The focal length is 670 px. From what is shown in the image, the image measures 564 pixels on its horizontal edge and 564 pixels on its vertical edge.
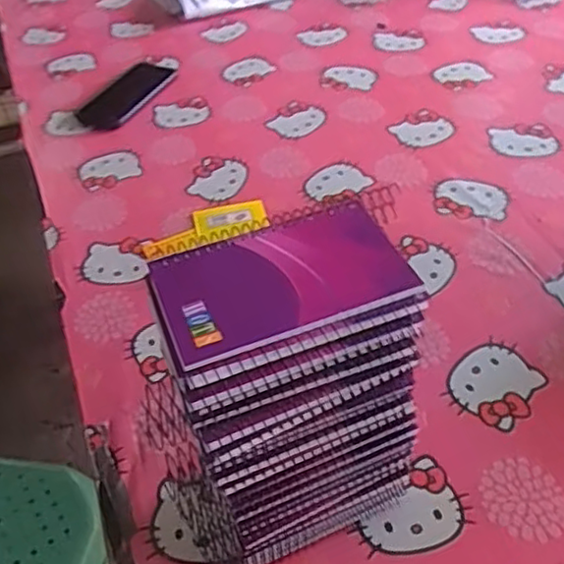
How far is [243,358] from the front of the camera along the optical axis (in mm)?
330

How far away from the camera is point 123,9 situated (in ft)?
4.081

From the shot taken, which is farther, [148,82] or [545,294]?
[148,82]

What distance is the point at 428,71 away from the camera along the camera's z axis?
0.985 metres

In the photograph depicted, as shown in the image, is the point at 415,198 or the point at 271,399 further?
the point at 415,198

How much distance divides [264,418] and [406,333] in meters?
0.090

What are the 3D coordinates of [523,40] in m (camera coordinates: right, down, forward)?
(0.374, -0.374, 1.042)

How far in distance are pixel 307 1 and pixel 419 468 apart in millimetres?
926

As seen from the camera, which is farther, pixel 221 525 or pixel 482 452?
pixel 482 452

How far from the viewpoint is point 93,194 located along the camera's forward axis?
823 millimetres

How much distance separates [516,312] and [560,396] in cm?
9.8

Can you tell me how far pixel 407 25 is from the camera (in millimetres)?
1090

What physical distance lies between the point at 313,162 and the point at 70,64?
20.15 inches

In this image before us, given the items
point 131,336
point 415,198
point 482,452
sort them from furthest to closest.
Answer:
point 415,198
point 131,336
point 482,452

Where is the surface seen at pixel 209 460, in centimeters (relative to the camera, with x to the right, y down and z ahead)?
(-3.9, 9.7, 36.1)

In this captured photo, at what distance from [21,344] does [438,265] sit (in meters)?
1.427

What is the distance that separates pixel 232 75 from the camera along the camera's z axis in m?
1.018

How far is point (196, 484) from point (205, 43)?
35.85 inches

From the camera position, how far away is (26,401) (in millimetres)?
1800

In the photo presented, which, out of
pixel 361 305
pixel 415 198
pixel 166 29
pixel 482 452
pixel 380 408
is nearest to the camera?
pixel 361 305

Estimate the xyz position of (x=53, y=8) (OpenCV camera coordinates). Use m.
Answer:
(-0.439, -0.526, 1.283)

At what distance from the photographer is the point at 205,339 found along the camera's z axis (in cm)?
33.2

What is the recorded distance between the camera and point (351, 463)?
43.7cm
